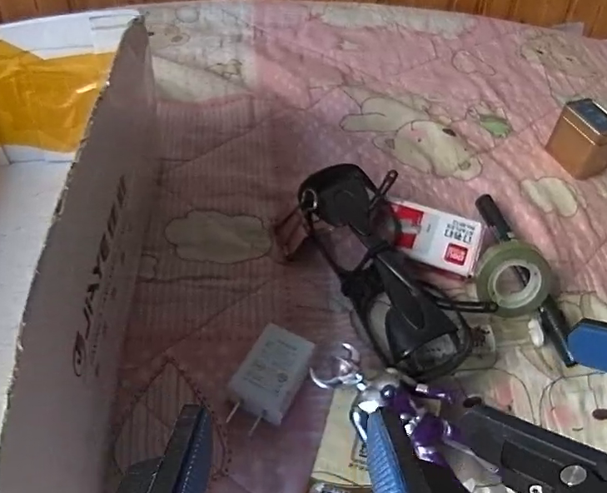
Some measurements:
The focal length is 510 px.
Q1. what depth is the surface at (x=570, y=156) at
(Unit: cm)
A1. 39.1 centimeters

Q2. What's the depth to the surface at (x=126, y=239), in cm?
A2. 25.4 centimeters

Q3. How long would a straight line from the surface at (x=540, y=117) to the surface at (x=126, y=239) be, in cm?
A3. 39.1 centimeters

